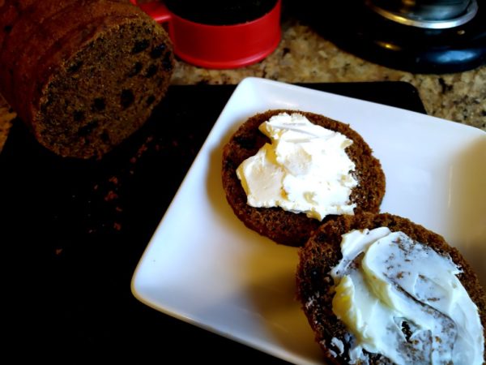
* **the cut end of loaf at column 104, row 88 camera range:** 30.8 cm
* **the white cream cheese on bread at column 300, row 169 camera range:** 27.7 cm
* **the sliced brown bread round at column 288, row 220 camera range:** 27.5 cm
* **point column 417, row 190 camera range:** 29.7 cm
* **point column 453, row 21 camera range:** 35.7 cm
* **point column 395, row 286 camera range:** 24.1 cm
